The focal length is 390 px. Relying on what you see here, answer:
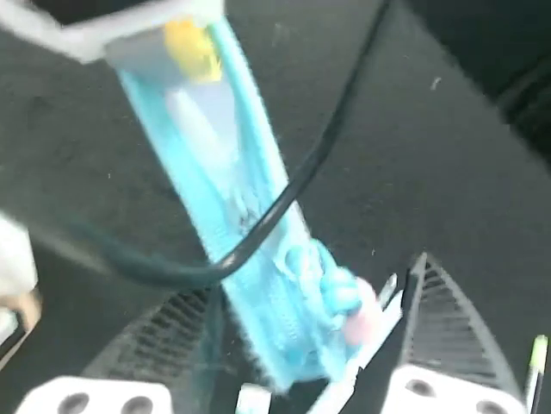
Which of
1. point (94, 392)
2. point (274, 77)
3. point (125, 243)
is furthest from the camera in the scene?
point (274, 77)

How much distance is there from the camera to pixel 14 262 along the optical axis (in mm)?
198

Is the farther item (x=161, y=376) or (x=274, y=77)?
(x=274, y=77)

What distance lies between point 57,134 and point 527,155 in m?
0.461

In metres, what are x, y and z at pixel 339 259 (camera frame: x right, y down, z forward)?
(0.056, 0.046, 0.316)

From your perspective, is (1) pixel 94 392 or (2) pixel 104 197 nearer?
(1) pixel 94 392

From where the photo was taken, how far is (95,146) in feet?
1.006

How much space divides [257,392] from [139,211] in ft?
0.494

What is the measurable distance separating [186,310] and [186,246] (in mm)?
184

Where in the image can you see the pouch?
(219, 185)

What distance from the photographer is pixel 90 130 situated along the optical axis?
0.312m

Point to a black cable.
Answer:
(277, 206)

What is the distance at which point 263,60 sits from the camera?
405 mm

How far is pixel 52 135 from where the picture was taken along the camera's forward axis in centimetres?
30.2

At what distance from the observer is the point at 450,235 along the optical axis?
1.162ft

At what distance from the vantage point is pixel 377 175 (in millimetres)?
368

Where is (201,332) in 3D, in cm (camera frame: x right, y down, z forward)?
(-1.8, 3.4, 10.2)

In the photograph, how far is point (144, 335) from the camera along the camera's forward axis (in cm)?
9.5

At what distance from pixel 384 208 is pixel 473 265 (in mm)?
91
